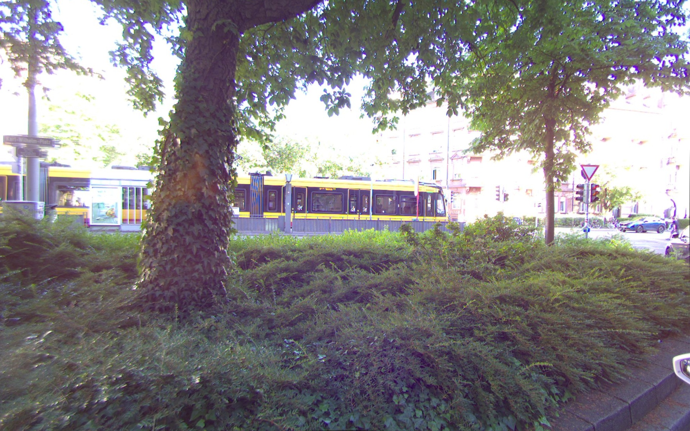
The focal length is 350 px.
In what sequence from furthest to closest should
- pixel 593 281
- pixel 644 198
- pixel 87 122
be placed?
pixel 644 198 → pixel 87 122 → pixel 593 281

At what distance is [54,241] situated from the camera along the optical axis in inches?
189

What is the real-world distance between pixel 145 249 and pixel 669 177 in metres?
69.3

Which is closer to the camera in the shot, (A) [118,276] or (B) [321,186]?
(A) [118,276]

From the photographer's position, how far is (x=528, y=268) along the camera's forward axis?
18.3ft

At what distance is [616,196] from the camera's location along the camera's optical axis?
42790mm

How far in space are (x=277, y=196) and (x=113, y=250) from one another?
16325mm

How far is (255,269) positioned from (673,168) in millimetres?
67698

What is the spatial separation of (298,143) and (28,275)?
3126cm

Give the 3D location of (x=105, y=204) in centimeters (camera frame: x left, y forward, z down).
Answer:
(1195, 1748, -63)

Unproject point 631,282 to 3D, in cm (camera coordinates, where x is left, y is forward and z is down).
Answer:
(-381, 475, 83)

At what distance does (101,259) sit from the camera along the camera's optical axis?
437 cm

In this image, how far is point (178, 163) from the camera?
3.27m

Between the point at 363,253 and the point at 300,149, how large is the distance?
97.8ft

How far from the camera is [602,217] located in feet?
146

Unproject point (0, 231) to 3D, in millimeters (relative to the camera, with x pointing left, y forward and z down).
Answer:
(4678, 4763, 169)

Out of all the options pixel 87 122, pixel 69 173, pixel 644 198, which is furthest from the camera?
pixel 644 198

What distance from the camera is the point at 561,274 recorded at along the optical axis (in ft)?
14.8

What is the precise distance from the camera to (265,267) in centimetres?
457

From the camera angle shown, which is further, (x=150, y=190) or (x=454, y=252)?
(x=454, y=252)

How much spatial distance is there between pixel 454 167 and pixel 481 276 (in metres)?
43.7

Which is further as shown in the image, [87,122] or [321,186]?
[87,122]

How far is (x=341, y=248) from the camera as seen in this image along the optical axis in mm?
5592
